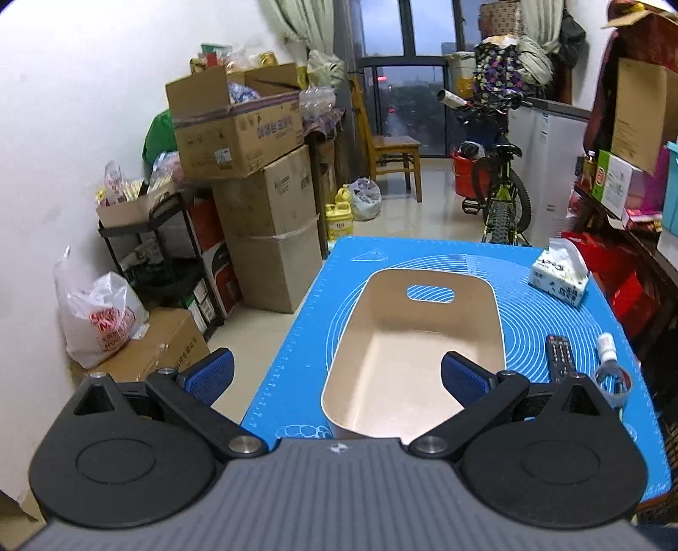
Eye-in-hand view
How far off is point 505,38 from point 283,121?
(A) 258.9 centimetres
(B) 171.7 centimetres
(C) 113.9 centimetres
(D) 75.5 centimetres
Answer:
(B)
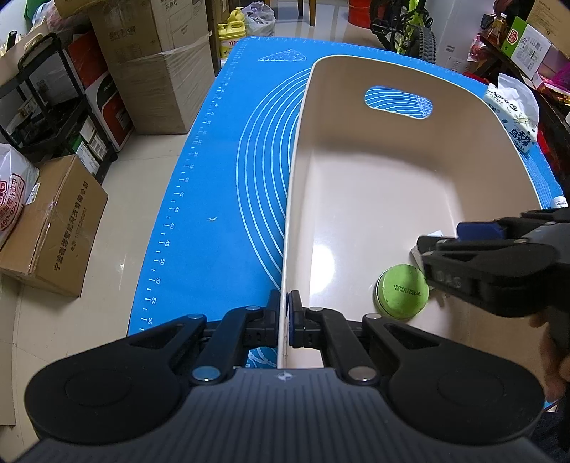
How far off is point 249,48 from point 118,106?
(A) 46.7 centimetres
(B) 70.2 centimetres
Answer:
(B)
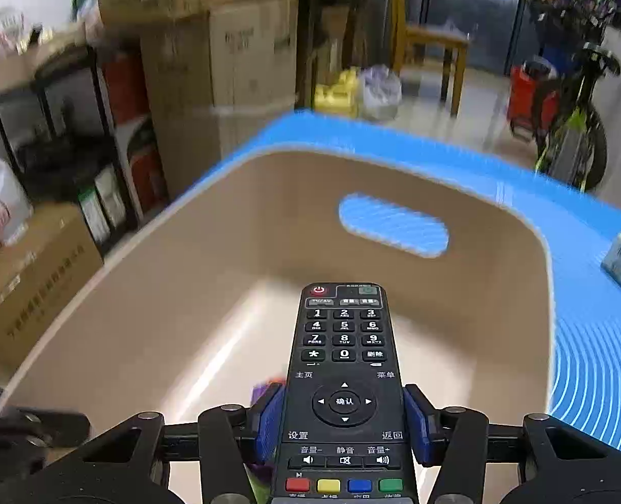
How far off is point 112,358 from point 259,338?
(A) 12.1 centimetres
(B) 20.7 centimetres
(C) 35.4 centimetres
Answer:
(A)
